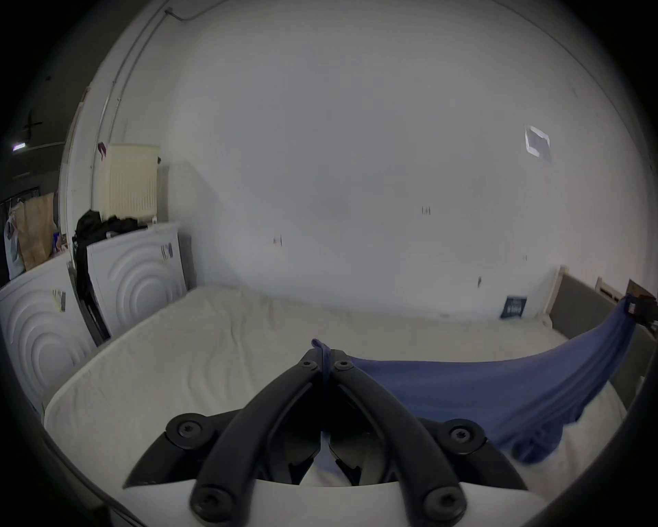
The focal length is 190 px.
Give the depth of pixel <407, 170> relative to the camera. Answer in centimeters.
69.3 cm
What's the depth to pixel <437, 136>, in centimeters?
61.9 cm
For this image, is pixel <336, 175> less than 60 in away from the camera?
yes
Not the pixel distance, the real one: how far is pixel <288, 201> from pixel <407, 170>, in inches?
20.9 in
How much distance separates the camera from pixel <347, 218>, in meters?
0.802 m
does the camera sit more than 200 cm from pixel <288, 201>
no
